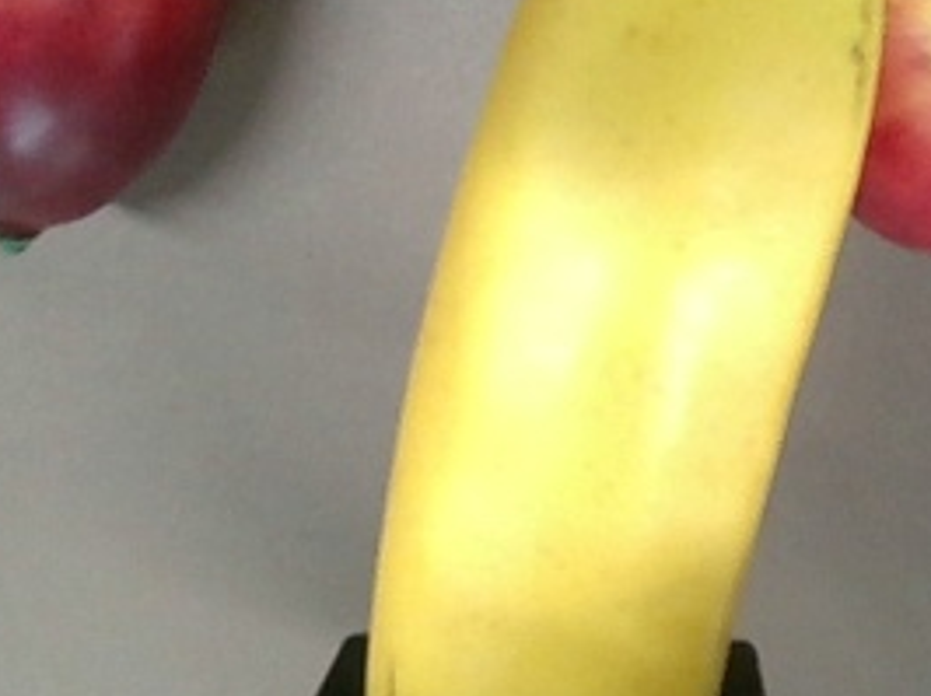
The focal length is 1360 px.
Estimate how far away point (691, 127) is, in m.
0.114
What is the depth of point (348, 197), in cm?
26.3
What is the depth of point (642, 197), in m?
0.115
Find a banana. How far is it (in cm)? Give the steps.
Pixel: (663, 166)
Endpoints: (409, 376), (775, 456)
Apparent span = √((775 - 409)² + (456 - 376)²) = 375 px
Physical span ≈ 3.4 cm
Distance from the camera = focal length · physical span / apparent span = 1360 · 3.4 / 375 = 12.3 cm
